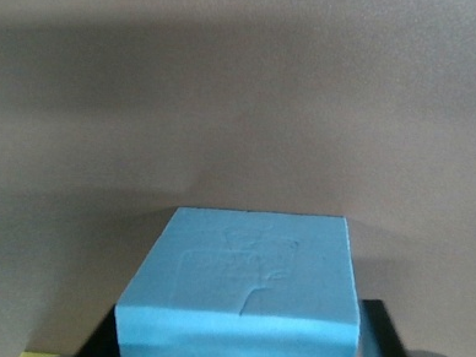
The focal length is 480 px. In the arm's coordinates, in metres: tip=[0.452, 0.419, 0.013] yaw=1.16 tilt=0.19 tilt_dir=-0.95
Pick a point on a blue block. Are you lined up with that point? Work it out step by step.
Blue block: pixel (242, 333)
Going straight down, the gripper lands at: (248, 317)
Gap right in the image ≈ 0.005 m
Gap up in the image ≈ 0.026 m (measured in the arm's xy plane; from this camera angle, the point appears below the landing spot)
Image right, in the arm's axes = (cos(yaw), sin(yaw)) = (cos(1.16), sin(1.16)) = (0.399, 0.917)
Image up, in the arm's axes = (-sin(yaw), cos(yaw)) = (-0.917, 0.399)
Move = gap right × image right + gap up × image up = 0.005 × (0.399, 0.917) + 0.026 × (-0.917, 0.399) = (-0.022, 0.015) m
New position = tip + move = (0.452, 0.419) + (-0.022, 0.015) = (0.430, 0.434) m
Length of the move = √((-0.022)² + 0.015²) = 0.027 m
Lined up (within 0.02 m)? 0.027 ≥ 0.02, so no
